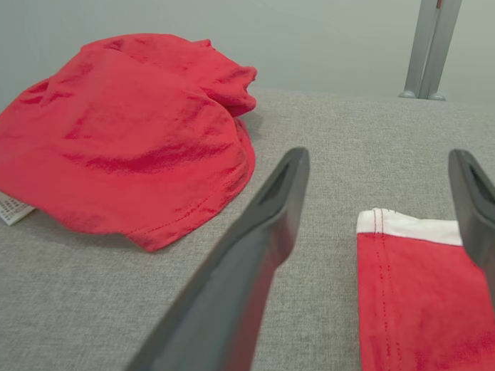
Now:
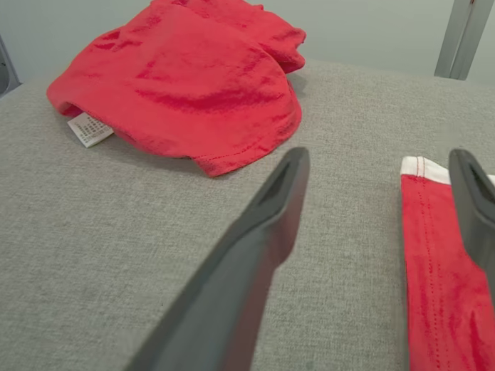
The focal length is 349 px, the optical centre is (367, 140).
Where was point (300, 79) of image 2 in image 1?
[255, 117]
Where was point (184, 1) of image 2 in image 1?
[119, 44]
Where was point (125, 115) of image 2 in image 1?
[48, 188]
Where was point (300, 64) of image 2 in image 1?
[250, 106]
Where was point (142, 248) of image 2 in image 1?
[67, 353]
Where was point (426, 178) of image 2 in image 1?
[386, 233]
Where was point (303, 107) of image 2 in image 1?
[257, 152]
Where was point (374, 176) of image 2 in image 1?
[336, 231]
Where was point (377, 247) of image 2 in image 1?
[338, 321]
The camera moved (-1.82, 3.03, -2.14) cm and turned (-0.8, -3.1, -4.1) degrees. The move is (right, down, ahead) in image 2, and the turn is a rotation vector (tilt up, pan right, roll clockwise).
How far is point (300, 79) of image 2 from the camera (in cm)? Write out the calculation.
Match in image 1: (255, 117)
Lens distortion: small
Corrected for the turn = (255, 117) rotated by (0.8, 3.1, 4.1) degrees = (277, 105)
Parallax in y = 105 - 79 = 26 px
Pixels from centre = 105 - 140 = -35 px
Depth = (focal length · move down - pixels from centre · move ahead) / parallax = (349 · 3.03 - (-35) · (-2.14)) / 26 = (1057.47 - 74.9) / 26 = 982.57 / 26 = 37.8 cm
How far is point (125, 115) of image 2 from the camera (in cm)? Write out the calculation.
Match in image 1: (48, 188)
Lens distortion: too large to triangulate
Depth ≈ 23.7 cm
